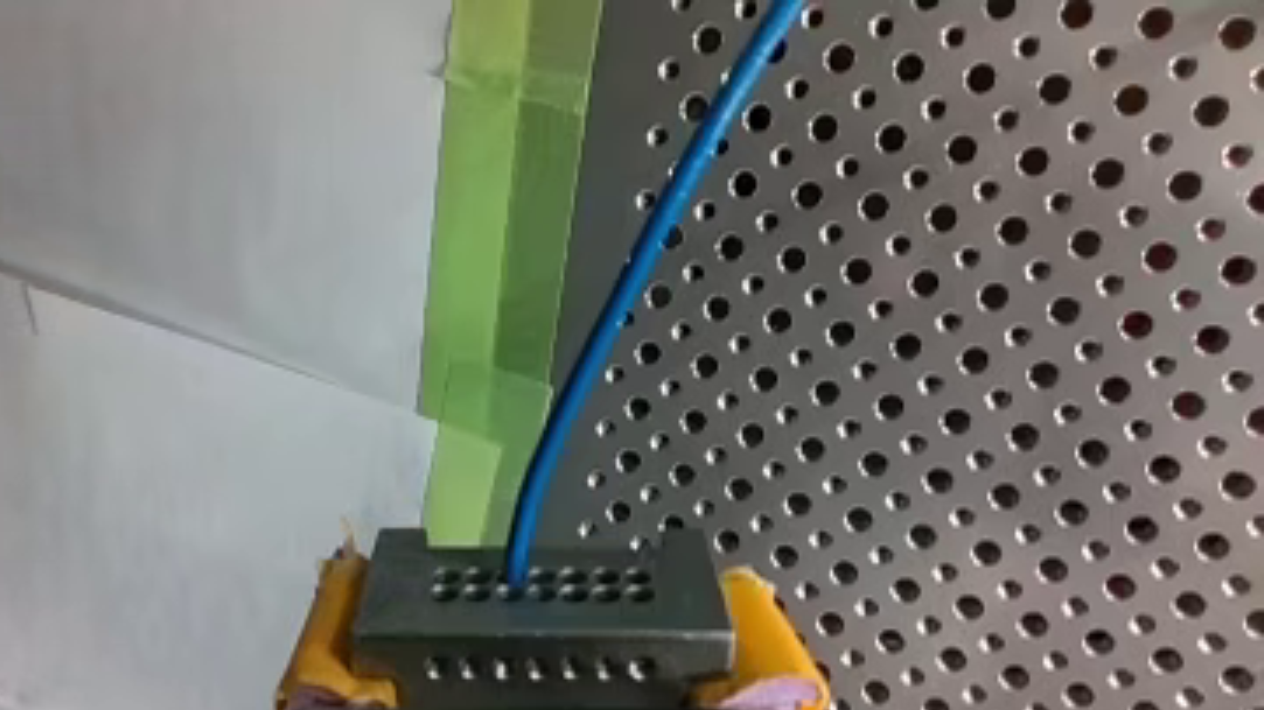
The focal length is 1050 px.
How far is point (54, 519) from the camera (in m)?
0.498
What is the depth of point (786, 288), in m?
0.340
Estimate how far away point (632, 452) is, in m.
0.378
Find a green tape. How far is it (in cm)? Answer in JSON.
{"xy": [519, 68], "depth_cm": 34.8}
